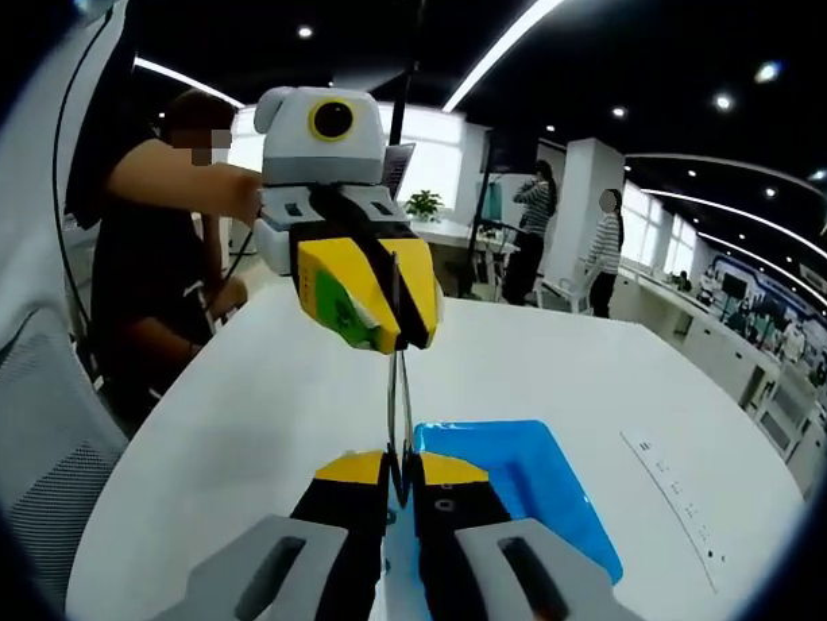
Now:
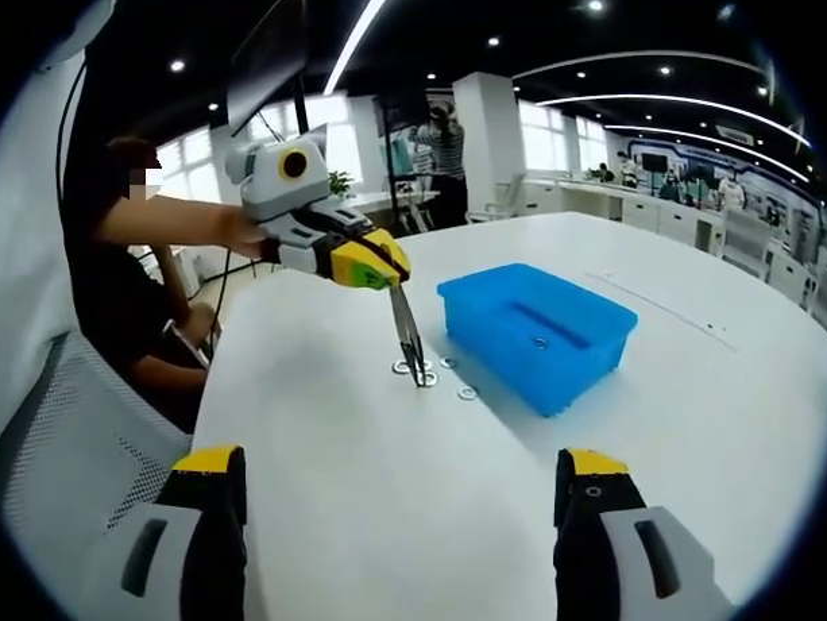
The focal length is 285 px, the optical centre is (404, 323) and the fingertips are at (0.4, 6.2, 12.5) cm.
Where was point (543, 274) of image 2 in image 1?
[556, 450]
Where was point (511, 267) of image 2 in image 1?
[528, 424]
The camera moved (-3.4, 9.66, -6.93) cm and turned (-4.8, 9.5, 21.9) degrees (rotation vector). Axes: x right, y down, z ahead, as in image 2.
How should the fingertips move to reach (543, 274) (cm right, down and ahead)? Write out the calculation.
Same point in image 1: (556, 450)
Lens distortion: too large to triangulate
Estimated depth: about 28.8 cm
Right of the camera: about 15.5 cm
Down from the camera: about -5.5 cm
From the fingertips = (right, down, depth) - fingertips = (15.5, -5.5, 28.8) - (0.4, 6.2, 12.5) = (15.1, -11.7, 16.3) cm
Would closing now pinch that exact spot? no
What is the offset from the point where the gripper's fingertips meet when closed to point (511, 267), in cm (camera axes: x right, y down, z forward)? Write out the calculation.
Same point in image 1: (528, 424)
Lens distortion: too large to triangulate
Estimated depth: about 31.6 cm
Right of the camera: about 12.8 cm
Down from the camera: about -6.6 cm
From the fingertips = (right, down, depth) - fingertips = (12.8, -6.6, 31.6) - (0.4, 6.2, 12.5) = (12.4, -12.8, 19.1) cm
Would closing now pinch that exact spot? no
